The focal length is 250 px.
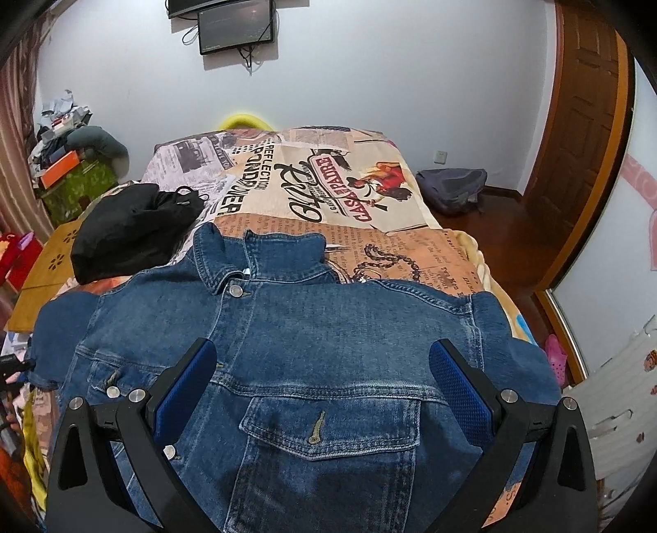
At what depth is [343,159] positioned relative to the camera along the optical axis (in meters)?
0.623

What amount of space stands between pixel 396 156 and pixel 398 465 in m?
0.740

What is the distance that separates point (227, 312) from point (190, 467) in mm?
178

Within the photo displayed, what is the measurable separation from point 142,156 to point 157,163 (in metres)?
1.110

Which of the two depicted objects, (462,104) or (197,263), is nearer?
(197,263)

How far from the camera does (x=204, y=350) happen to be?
94 mm

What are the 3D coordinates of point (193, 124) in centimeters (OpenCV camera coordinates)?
(-75.6, -86.8, 118.6)

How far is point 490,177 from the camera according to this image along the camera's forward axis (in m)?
1.542

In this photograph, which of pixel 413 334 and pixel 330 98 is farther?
pixel 330 98

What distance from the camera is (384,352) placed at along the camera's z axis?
20.9 cm

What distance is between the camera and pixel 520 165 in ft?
4.697

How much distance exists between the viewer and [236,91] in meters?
1.087

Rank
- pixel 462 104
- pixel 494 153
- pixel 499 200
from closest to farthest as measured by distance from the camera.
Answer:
pixel 462 104 < pixel 494 153 < pixel 499 200

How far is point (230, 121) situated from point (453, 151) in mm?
1427

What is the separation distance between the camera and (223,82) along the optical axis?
3.391 feet

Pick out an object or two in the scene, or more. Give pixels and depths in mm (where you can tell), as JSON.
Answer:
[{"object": "wooden door", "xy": [587, 123]}, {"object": "black bag", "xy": [132, 230], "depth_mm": 315}, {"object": "newspaper-print bedspread", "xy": [329, 185], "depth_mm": 572}, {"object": "dark backpack", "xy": [452, 191], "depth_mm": 1270}]

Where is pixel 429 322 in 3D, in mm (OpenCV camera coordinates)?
(105, 49, 226)

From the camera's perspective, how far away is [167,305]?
28.0 centimetres
